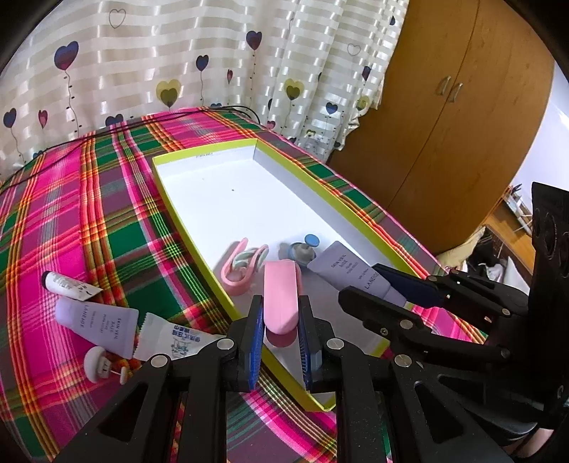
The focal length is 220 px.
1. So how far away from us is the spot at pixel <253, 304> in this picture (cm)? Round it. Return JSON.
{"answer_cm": 11}
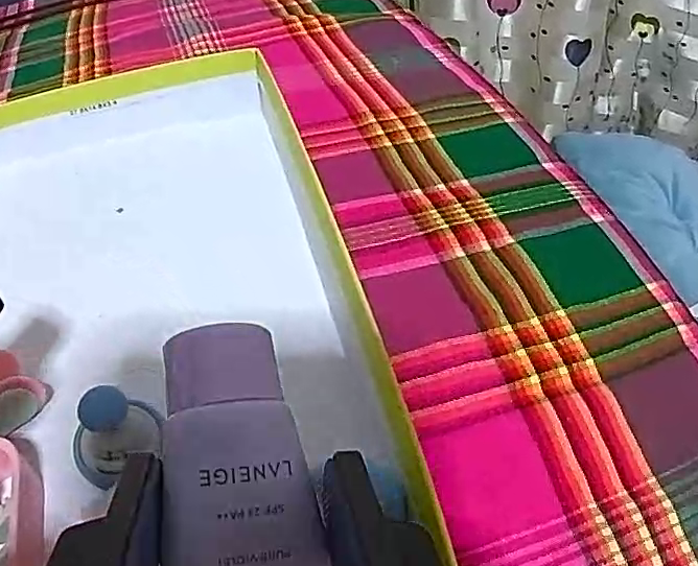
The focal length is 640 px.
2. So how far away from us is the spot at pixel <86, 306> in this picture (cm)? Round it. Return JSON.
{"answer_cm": 21}
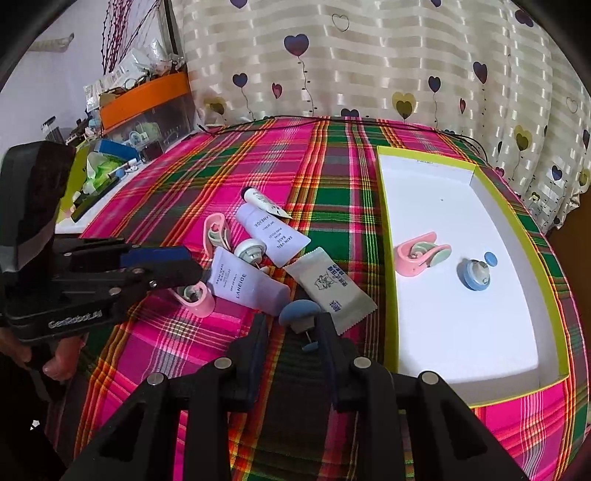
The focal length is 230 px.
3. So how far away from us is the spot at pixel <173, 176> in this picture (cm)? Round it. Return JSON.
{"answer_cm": 35}
